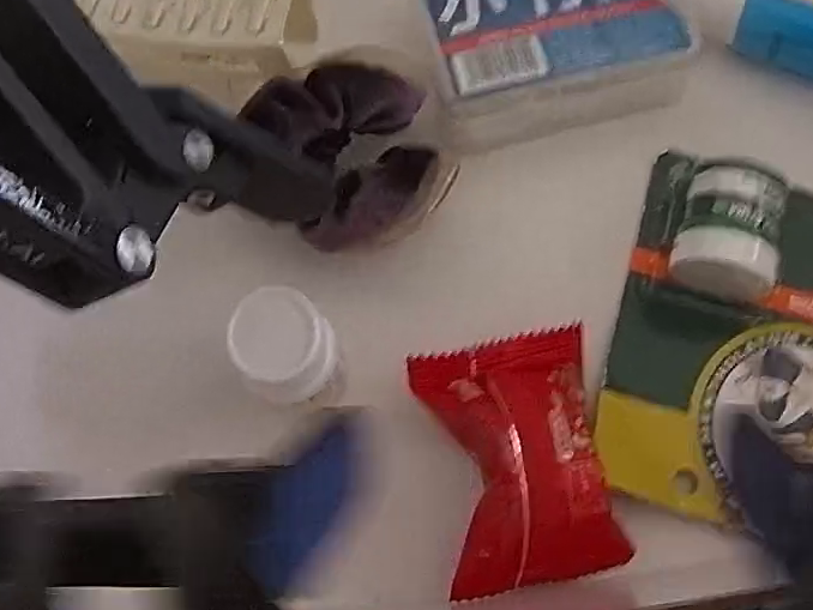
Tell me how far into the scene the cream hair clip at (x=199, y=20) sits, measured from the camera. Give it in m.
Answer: The cream hair clip at (x=199, y=20) sits about 0.246 m away.
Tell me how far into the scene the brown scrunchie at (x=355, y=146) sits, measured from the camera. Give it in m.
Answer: The brown scrunchie at (x=355, y=146) sits about 0.242 m away.
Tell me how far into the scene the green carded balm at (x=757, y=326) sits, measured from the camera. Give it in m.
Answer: The green carded balm at (x=757, y=326) sits about 0.262 m away.
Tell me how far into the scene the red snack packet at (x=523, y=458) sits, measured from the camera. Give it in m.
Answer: The red snack packet at (x=523, y=458) sits about 0.220 m away.
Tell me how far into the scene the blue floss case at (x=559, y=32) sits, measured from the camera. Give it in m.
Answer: The blue floss case at (x=559, y=32) sits about 0.265 m away.
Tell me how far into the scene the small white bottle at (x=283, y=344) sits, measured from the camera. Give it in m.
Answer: The small white bottle at (x=283, y=344) sits about 0.208 m away.
